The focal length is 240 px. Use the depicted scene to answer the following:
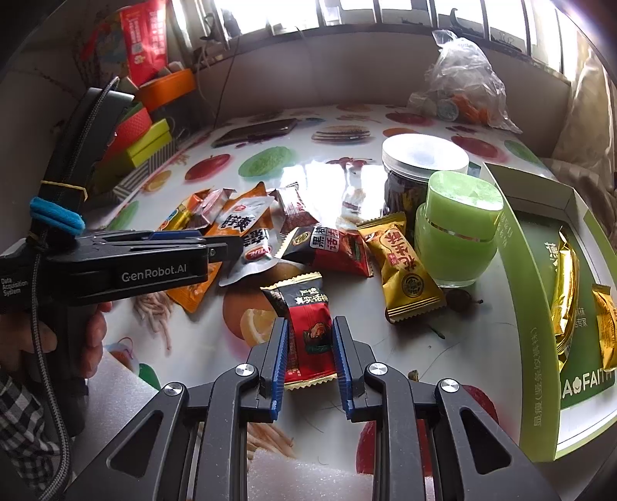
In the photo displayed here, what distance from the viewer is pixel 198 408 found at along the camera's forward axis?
0.200ft

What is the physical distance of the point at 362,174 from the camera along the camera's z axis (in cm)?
24.4

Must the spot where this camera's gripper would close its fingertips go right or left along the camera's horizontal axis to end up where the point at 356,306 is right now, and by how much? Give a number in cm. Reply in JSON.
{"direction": "right", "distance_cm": 3.0}

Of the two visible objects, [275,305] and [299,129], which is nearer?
[275,305]

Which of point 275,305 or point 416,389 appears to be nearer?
point 416,389

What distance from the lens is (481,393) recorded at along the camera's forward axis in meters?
0.092

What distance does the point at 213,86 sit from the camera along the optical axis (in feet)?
1.641

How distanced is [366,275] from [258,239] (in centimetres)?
9.0

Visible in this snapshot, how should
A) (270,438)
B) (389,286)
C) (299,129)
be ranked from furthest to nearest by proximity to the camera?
(299,129) → (389,286) → (270,438)

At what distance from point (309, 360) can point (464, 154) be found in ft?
0.588

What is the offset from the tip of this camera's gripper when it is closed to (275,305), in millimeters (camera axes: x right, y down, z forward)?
(-19, -12, 2)

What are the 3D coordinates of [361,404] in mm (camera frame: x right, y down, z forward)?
(17, 45, 65)

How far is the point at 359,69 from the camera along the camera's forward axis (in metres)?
0.420

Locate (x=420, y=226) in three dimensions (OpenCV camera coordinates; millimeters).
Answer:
(69, -22, 133)

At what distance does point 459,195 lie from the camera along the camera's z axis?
10.2 centimetres

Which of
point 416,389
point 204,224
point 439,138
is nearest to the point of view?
point 416,389

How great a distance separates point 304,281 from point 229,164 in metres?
0.273

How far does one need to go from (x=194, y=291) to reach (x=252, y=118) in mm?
526

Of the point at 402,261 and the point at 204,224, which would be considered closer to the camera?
the point at 402,261

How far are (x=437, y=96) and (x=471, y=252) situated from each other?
0.430m

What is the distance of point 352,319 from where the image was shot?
0.140 m

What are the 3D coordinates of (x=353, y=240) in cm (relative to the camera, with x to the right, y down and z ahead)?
(3.3, -1.6, 17.0)

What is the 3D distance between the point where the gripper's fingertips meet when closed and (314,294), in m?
0.019

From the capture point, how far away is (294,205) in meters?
0.196

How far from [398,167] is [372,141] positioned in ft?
0.619

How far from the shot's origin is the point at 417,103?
36.5 centimetres

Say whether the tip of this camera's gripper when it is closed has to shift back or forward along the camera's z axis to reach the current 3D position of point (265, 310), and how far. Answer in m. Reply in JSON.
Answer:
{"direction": "forward", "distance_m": 0.027}
